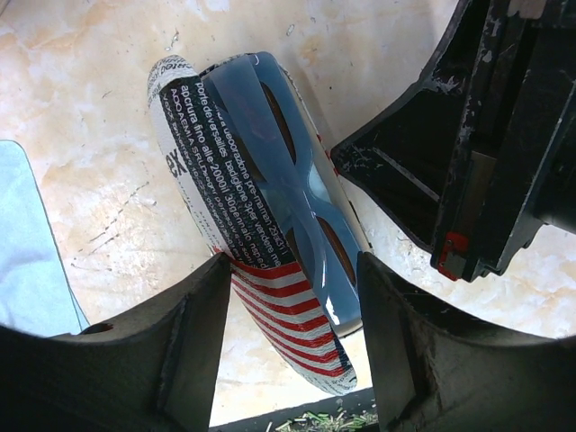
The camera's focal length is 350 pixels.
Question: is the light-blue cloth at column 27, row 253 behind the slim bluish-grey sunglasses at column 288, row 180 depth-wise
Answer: yes

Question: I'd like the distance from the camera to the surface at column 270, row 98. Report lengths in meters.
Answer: 0.147 meters

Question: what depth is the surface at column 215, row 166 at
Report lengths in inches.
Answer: 4.9 inches

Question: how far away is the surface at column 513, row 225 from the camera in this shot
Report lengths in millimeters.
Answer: 98 millimeters

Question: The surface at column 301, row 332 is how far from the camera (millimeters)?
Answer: 140 millimeters

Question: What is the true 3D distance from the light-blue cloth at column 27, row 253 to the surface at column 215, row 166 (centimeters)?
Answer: 15.0 centimeters

